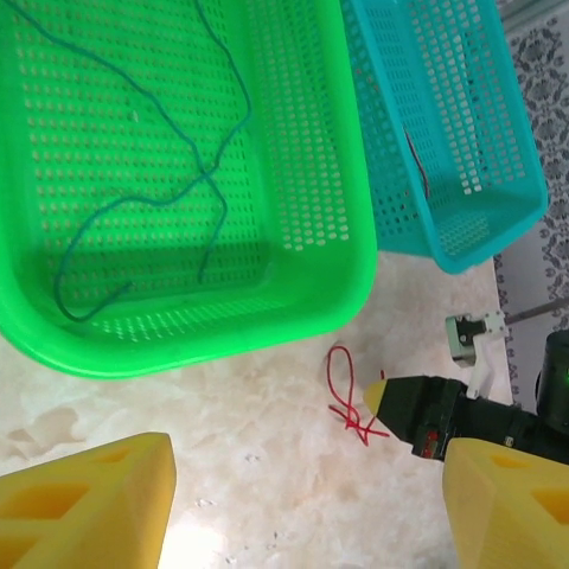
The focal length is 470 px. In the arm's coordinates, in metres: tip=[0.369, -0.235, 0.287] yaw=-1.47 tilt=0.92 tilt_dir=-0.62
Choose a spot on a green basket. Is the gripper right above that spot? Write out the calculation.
Green basket: at (55, 139)
Where the gripper would land: (30, 400)
Offset right in the picture ≈ -0.006 m (measured parallel to the ground, though from here the point appears right of the landing spot)
Offset up in the picture ≈ 0.176 m
Picture right, in the arm's axes = (cos(yaw), sin(yaw)) = (cos(-1.47), sin(-1.47)) = (0.101, -0.995)
Picture up, in the arm's axes = (-sin(yaw), cos(yaw)) = (0.995, 0.101)
Move = offset right · picture right + offset up · picture up = -0.006 · (0.101, -0.995) + 0.176 · (0.995, 0.101) = (0.175, 0.024) m
Goal = tip + move = (0.369, -0.235) + (0.175, 0.024) = (0.544, -0.211) m
Length of the move = √(0.175² + 0.024²) = 0.177 m
Lined up (within 0.02 m)? 0.177 ≥ 0.02, so no
